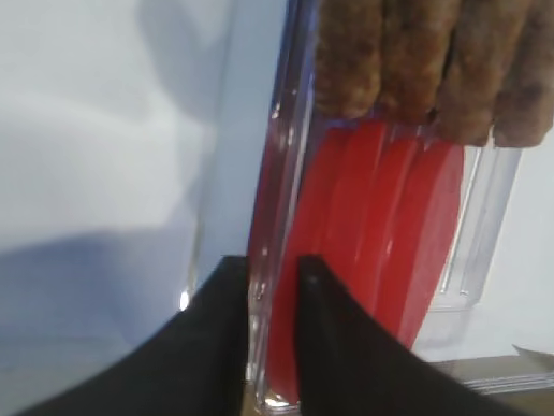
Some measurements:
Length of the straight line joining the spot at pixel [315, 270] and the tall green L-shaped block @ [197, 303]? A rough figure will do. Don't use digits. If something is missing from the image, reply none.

none

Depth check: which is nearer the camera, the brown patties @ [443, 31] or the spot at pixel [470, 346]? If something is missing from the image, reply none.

the brown patties @ [443, 31]

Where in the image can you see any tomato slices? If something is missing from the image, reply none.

[380, 227]

